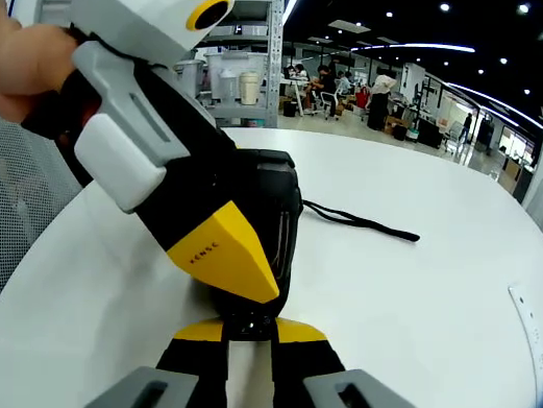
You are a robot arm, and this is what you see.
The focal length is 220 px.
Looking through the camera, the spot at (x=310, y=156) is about 362 millimetres away.
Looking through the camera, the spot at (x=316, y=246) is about 191 millimetres away.
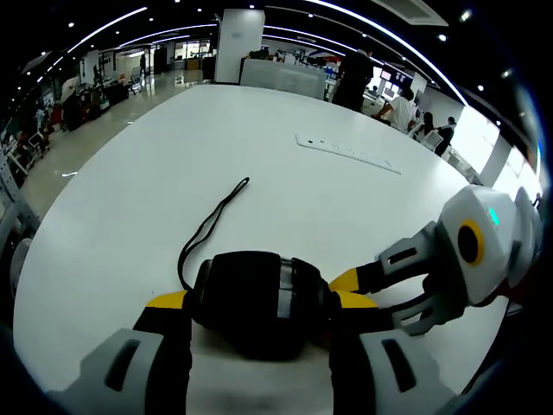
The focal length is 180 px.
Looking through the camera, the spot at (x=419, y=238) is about 114 millimetres away.
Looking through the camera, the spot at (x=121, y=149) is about 266 millimetres away.
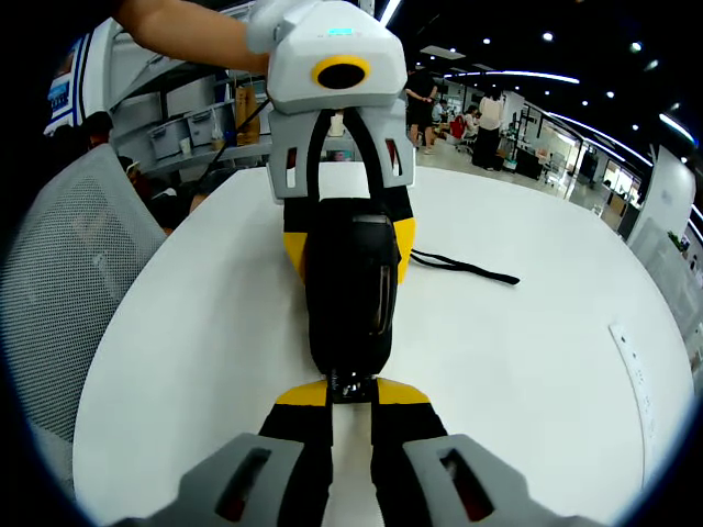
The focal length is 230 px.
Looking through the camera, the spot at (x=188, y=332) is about 150 millimetres away.
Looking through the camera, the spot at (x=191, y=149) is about 990 millimetres away.
